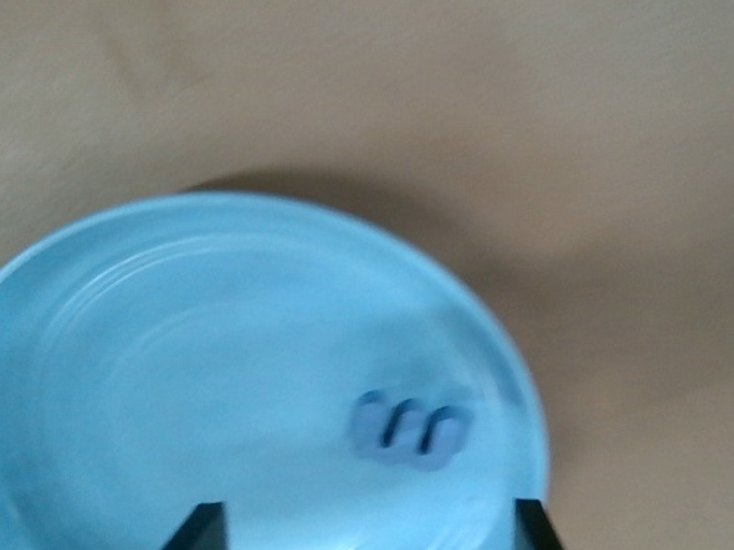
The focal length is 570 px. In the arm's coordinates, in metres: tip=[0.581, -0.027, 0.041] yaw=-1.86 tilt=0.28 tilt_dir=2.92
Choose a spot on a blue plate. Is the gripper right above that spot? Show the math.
Blue plate: at (152, 369)
Going straight down, the gripper lands at: (375, 440)
Gap right in the picture: about -0.075 m
Gap up in the picture: about 0.028 m
Picture right, in the arm's axes = (cos(yaw), sin(yaw)) = (cos(-1.86), sin(-1.86)) = (-0.285, -0.958)
Picture up, in the arm's axes = (-sin(yaw), cos(yaw)) = (0.958, -0.285)
Move = gap right * picture right + gap up * picture up = -0.075 * (-0.285, -0.958) + 0.028 * (0.958, -0.285) = (0.048, 0.064) m
New position = tip + move = (0.581, -0.027) + (0.048, 0.064) = (0.629, 0.037) m
Length of the move = sqrt(0.048^2 + 0.064^2) = 0.080 m
Lined up (within 0.02 m)? 0.080 >= 0.02, so no
